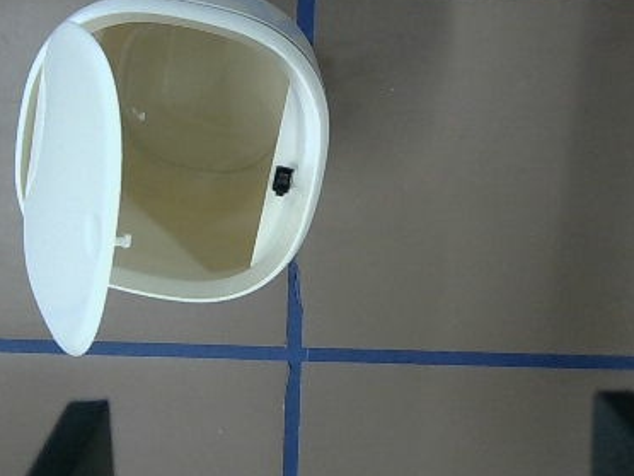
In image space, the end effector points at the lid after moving up.
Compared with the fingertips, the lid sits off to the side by 3 inches left.
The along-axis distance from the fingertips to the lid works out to 5 inches.
